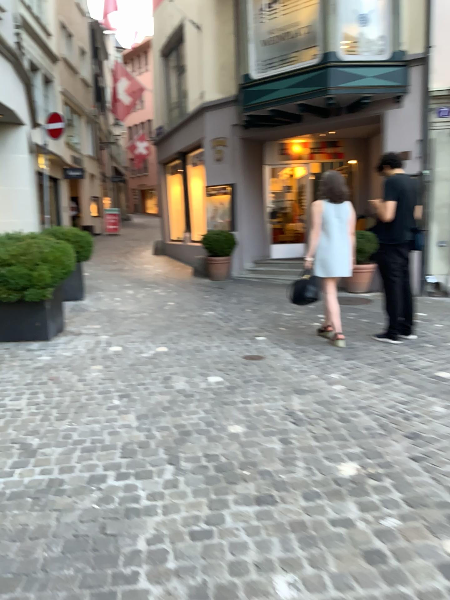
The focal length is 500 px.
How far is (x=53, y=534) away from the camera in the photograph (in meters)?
2.06

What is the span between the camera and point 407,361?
4.49 meters

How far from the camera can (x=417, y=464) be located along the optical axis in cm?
261

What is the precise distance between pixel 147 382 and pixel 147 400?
1.33 feet

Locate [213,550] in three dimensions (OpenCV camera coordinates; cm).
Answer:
(-4, 99, 194)

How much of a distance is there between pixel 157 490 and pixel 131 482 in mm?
151

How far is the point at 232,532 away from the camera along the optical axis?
2055 mm

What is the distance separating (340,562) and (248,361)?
8.81 ft

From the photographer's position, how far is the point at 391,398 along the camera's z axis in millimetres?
3553

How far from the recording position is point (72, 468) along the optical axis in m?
2.60

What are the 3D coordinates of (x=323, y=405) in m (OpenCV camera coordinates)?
(0.68, 0.77, 3.44)

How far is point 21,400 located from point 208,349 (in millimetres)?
1885

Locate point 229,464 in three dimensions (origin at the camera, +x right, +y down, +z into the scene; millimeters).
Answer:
(30, 895, 2635)

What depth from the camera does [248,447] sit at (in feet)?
9.27

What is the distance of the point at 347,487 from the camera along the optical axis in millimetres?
2389

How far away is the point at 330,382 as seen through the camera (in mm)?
3934

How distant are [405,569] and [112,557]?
1.09m
